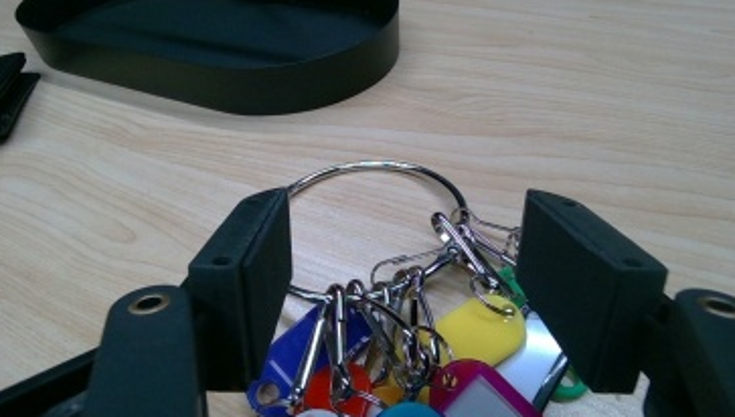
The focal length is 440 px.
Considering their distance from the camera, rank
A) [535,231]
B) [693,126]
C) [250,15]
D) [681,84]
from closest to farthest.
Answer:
[535,231], [693,126], [681,84], [250,15]

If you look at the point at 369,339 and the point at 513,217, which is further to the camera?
the point at 513,217

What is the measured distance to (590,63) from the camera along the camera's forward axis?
27.0 centimetres

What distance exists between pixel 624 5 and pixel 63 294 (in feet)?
1.303

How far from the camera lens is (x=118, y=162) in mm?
230

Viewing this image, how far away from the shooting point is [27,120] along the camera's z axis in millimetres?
266

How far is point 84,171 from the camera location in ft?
0.742

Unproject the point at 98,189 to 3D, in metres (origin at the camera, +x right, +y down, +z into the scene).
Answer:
(-0.132, -0.009, 0.215)

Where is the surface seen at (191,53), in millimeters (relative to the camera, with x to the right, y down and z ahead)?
(-127, -112, 318)

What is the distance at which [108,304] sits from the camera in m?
0.167

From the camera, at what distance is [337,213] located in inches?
7.63

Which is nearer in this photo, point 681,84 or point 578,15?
point 681,84

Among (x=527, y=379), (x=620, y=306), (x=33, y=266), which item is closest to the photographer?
(x=620, y=306)

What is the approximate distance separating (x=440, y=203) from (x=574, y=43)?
0.179 metres

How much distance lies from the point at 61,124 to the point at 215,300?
25.4 centimetres

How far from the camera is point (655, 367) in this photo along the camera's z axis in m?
0.068

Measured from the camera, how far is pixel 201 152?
23.1 centimetres

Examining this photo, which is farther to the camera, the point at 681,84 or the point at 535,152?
the point at 681,84

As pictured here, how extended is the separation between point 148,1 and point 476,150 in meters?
0.344

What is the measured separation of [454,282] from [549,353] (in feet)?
0.135

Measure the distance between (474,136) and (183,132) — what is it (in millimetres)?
159

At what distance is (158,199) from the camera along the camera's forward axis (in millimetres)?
207

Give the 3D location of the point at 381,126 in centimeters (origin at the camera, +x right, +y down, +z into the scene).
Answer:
(0.8, -4.4, 23.7)
